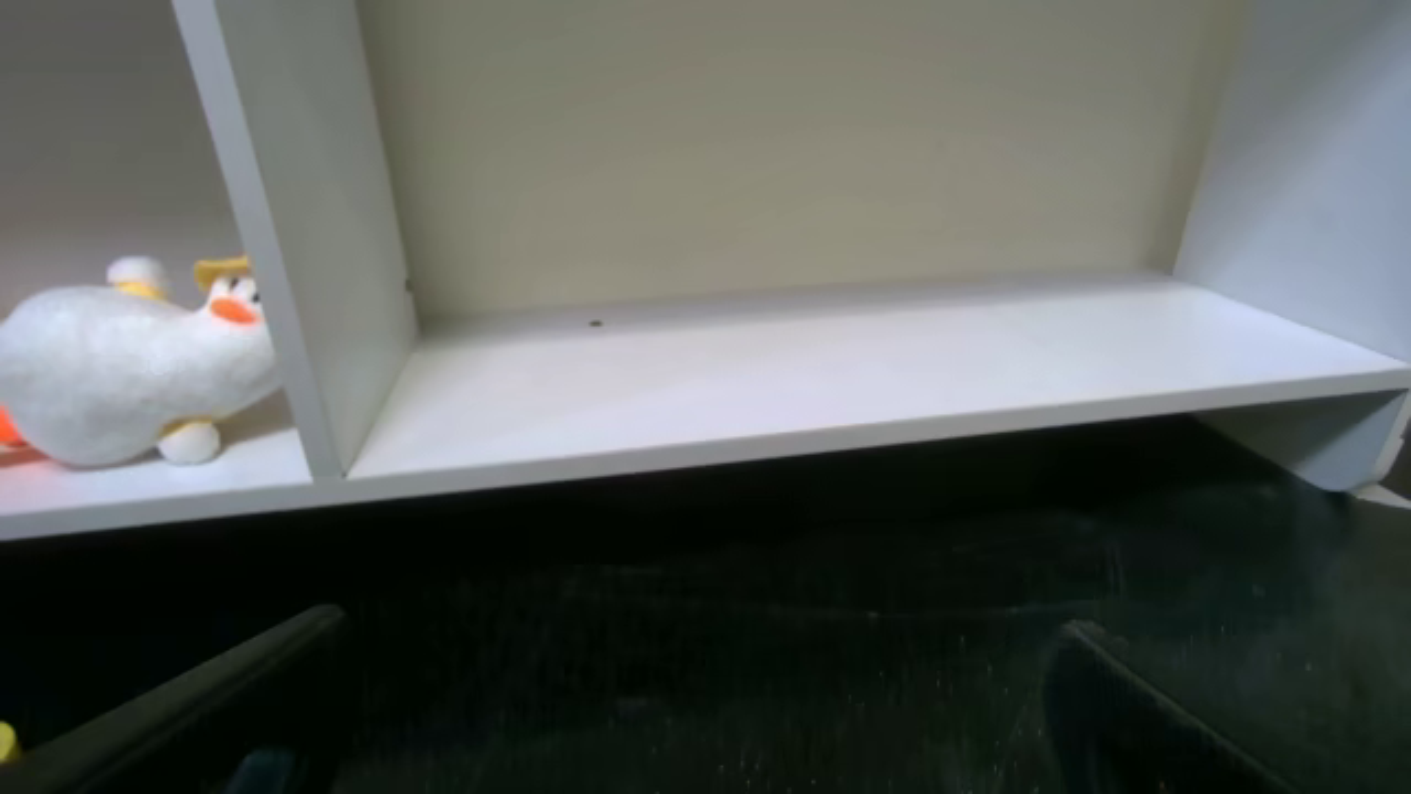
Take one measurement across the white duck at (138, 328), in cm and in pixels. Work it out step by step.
Physical size ~ 8.6 cm
Edges: (137, 256), (142, 455)
Size in pixels = sqrt((142 - 137)**2 + (455 - 256)**2) = 199 px
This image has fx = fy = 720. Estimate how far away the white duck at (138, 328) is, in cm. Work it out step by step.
Distance from the camera = focal length * physical size / size in pixels = 720 * 8.6 / 199 = 31.1 cm
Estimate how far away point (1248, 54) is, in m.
0.459
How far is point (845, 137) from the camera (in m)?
0.457
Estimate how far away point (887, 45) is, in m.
0.436
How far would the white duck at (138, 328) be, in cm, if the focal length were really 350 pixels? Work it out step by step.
Distance from the camera = focal length * physical size / size in pixels = 350 * 8.6 / 199 = 15.1 cm
